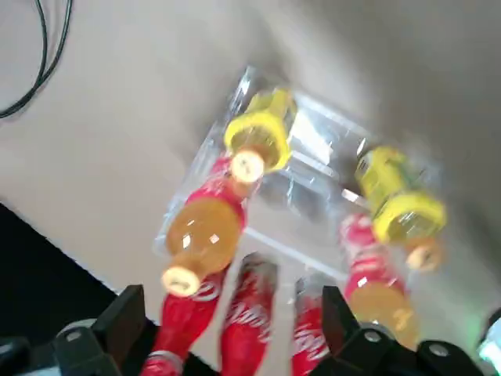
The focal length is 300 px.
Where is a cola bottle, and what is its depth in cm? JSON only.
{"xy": [246, 334], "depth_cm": 29.0}
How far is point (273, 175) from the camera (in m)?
0.504
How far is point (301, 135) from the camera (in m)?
0.465
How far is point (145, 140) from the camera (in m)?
0.517
